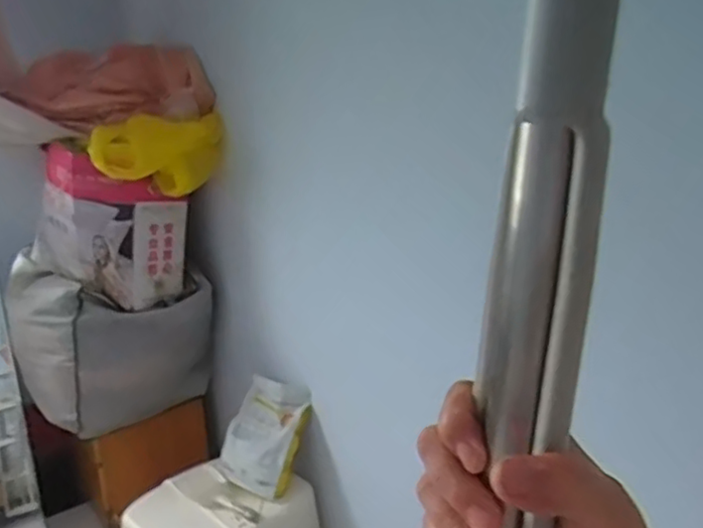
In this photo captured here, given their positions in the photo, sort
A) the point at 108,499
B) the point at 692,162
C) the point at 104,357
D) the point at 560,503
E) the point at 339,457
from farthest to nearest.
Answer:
1. the point at 108,499
2. the point at 104,357
3. the point at 339,457
4. the point at 692,162
5. the point at 560,503

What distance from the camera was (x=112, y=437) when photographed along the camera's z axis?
2.18 metres

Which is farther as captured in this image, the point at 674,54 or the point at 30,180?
the point at 30,180

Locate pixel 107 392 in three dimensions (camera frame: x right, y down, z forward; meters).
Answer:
(-0.757, 0.400, 2.057)

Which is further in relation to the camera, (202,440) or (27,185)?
(202,440)

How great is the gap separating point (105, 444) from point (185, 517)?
575 mm

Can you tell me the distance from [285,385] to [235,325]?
0.937 feet

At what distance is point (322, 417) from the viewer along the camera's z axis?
5.990 feet

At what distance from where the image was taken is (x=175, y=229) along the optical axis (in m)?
2.05

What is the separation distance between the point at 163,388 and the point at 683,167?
79.19 inches

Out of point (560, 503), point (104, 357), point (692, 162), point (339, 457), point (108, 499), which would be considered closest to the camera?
point (560, 503)

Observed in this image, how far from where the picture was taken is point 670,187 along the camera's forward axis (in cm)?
39.2

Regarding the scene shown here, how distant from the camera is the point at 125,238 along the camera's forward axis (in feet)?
6.41

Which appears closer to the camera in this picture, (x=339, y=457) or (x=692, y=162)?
(x=692, y=162)

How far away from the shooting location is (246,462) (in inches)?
73.28

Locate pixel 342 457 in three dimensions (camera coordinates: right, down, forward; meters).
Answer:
(-0.026, 0.527, 1.808)

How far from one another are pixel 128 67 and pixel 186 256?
0.59m

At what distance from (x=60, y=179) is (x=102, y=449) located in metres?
0.89

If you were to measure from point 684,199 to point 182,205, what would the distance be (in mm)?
1811

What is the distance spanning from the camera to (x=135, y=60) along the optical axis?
1.85 m

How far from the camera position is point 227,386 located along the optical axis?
7.190 ft

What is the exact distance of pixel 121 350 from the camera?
2018 mm

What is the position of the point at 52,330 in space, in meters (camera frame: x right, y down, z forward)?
(-0.890, 0.199, 1.969)
